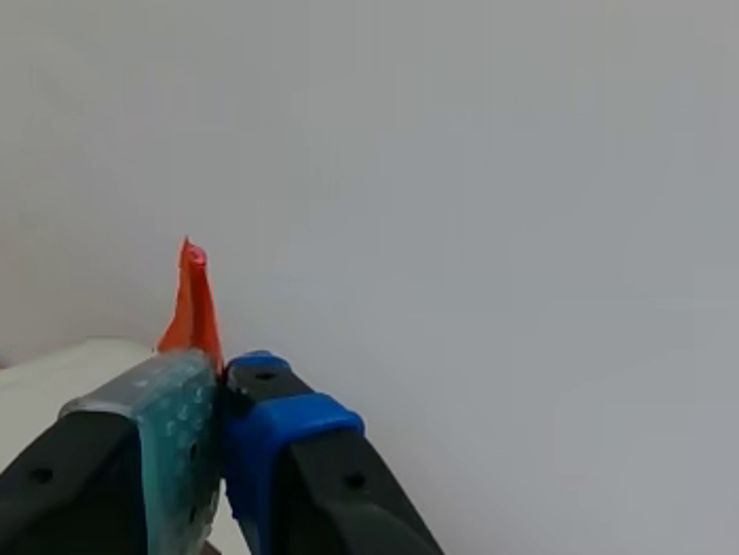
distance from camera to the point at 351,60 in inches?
Roughly 25.5 inches.

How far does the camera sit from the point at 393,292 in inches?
Maybe 26.3 inches.

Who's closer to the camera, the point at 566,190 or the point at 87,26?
The point at 566,190, by the look of it.

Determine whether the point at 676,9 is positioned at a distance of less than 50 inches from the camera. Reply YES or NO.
YES

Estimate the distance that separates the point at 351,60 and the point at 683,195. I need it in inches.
Straight line: 10.2 inches.

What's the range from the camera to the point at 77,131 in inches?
Around 31.4 inches.

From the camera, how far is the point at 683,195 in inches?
Maybe 21.9 inches.

